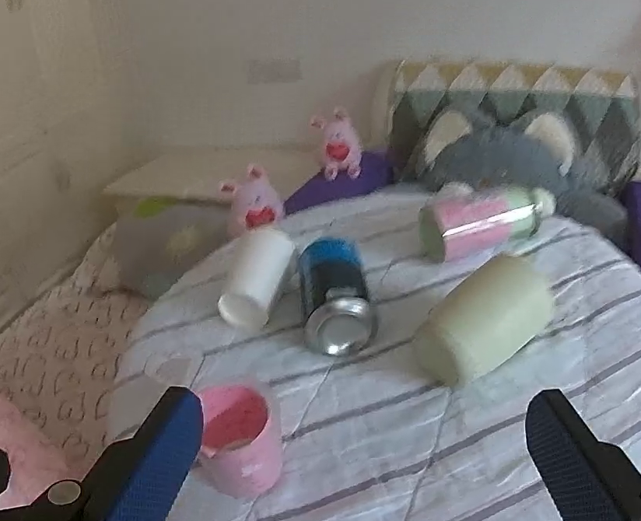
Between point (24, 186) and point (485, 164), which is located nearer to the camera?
point (485, 164)

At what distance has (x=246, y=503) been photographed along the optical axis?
0.998ft

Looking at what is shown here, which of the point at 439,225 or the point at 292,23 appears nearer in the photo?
the point at 439,225

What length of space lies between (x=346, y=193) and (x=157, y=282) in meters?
0.606

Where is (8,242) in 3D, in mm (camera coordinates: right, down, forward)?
(-1287, -80, 1672)

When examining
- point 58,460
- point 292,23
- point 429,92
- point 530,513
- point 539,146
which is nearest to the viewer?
point 530,513

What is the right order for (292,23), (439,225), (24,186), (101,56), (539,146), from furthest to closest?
(101,56)
(24,186)
(292,23)
(539,146)
(439,225)

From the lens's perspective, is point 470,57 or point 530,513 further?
point 470,57

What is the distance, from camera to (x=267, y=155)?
172.1 centimetres

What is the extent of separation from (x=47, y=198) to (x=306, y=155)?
3.748ft

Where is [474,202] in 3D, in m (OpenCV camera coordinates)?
(0.167, -0.064, 0.503)

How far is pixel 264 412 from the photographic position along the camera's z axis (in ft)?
1.039

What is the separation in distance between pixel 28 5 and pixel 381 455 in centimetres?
211.6

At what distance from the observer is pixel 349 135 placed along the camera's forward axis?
1.142 metres

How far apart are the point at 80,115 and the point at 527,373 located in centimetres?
211.3

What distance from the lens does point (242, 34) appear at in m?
1.569

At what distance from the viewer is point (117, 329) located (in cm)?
124.2

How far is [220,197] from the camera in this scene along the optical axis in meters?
1.467

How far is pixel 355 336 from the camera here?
1.347 feet

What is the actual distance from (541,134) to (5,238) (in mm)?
1922

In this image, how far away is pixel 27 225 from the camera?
1.749m

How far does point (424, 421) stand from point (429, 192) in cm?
82.6

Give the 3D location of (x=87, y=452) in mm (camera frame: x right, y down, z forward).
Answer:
(-504, 402, 879)
